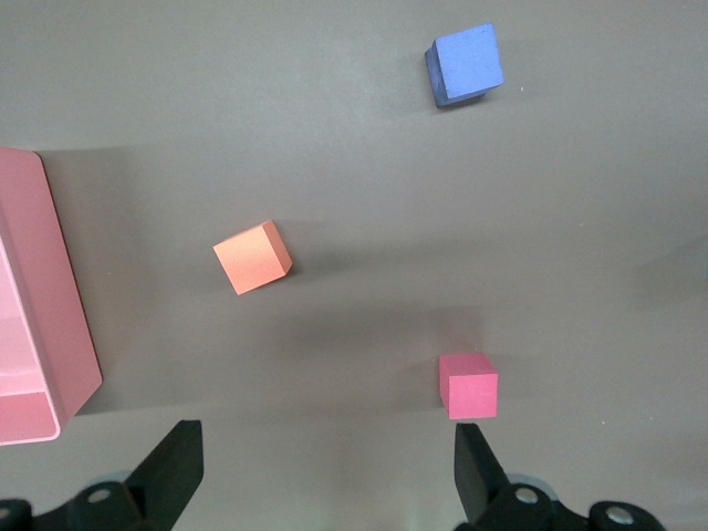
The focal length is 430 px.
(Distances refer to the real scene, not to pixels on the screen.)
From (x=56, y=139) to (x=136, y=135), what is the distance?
0.304 feet

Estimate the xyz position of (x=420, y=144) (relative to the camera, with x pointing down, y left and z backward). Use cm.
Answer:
(-14.7, -7.4, -49.8)

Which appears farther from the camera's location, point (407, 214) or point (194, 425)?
point (407, 214)

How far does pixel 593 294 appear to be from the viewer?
547 millimetres

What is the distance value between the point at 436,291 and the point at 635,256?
0.254m

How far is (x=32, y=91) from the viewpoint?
478 mm

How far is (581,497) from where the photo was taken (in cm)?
62.3

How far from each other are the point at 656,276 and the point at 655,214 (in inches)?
3.16

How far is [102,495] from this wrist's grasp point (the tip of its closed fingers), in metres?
0.081

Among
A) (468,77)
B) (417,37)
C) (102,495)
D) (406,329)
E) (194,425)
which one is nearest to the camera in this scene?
(102,495)

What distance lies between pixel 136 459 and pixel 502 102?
671 mm

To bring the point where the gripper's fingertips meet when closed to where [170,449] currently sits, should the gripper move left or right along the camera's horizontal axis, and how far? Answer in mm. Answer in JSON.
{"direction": "left", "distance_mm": 45}

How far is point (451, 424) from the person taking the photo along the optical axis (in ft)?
1.935

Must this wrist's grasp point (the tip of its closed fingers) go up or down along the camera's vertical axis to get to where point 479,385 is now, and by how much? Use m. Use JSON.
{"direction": "down", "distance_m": 0.074}

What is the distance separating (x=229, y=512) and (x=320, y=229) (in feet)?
1.443

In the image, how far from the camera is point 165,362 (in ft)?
1.842

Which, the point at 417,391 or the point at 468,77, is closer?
the point at 468,77

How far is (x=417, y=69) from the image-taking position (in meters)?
0.478

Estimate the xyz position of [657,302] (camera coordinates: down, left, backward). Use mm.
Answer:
(42, -389, -550)

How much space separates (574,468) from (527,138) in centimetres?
46.7

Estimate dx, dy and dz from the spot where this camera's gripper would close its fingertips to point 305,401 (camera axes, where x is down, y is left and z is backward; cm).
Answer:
(11.4, 5.9, -41.4)

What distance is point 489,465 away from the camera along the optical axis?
0.394 feet

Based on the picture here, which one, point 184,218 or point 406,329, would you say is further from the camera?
point 406,329

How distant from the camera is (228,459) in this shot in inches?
23.60

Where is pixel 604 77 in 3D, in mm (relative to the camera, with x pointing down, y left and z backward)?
(-219, -281, -483)

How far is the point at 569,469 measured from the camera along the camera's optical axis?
2.005ft

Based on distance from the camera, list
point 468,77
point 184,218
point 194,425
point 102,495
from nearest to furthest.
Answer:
point 102,495 < point 194,425 < point 468,77 < point 184,218
